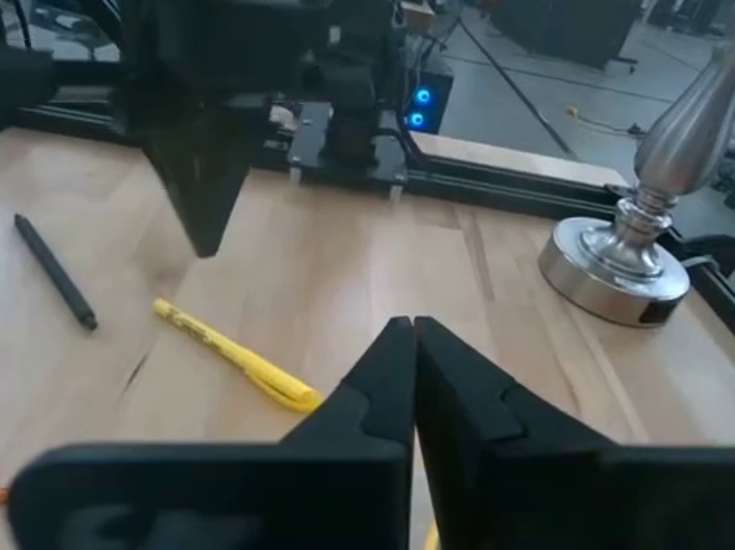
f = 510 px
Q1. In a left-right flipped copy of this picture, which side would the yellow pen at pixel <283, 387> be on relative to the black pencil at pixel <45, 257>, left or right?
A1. Left.

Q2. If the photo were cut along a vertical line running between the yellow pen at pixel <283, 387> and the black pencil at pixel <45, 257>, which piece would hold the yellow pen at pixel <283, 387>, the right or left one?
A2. Right.

